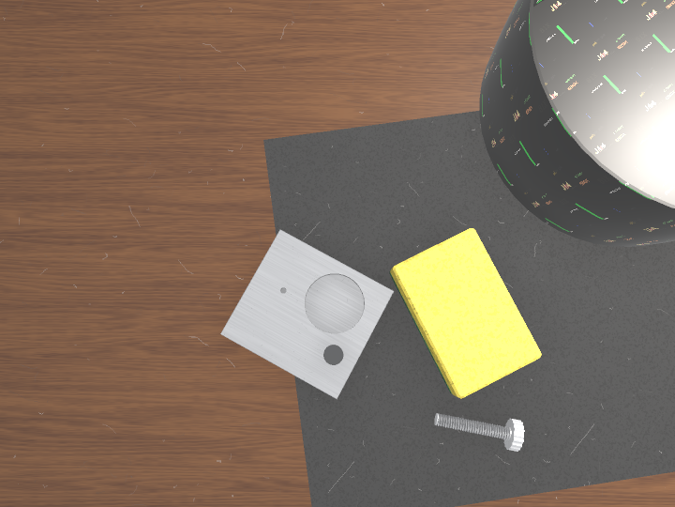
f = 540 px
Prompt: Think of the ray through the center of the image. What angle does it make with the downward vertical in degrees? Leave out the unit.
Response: 8

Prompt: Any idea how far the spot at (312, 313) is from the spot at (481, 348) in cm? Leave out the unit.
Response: 14

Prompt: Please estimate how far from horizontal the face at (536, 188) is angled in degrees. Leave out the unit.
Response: 88

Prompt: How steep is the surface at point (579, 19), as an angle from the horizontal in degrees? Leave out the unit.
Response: 0

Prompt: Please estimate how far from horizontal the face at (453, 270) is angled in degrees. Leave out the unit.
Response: 0

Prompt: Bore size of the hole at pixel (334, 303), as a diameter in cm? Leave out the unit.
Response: 5

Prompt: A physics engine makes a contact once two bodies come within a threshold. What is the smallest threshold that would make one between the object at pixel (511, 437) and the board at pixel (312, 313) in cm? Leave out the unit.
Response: 8

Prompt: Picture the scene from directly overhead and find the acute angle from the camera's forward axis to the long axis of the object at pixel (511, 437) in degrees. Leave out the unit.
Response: 83

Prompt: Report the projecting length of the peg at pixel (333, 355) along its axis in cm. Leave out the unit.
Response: 1

